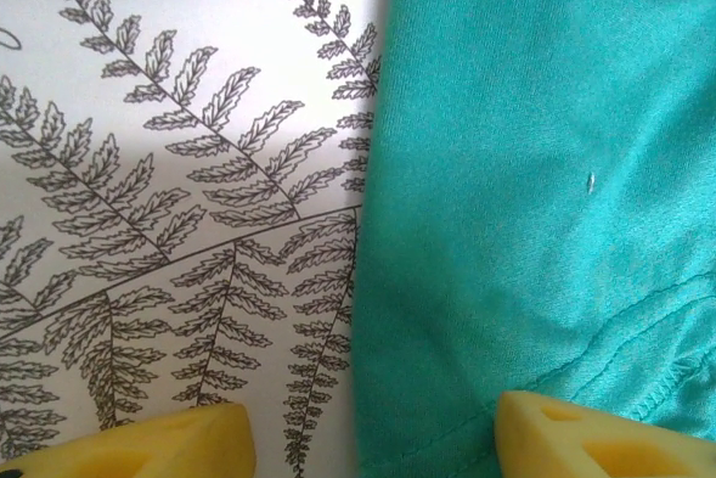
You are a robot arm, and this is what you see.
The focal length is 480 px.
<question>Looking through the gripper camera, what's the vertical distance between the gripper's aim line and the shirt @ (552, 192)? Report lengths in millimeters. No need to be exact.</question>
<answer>Up: 35 mm.</answer>
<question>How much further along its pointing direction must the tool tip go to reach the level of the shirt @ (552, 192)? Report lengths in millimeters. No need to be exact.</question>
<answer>32 mm.</answer>
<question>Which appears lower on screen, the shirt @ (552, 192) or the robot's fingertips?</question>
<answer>The robot's fingertips.</answer>
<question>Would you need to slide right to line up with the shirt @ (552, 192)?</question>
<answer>Yep.</answer>
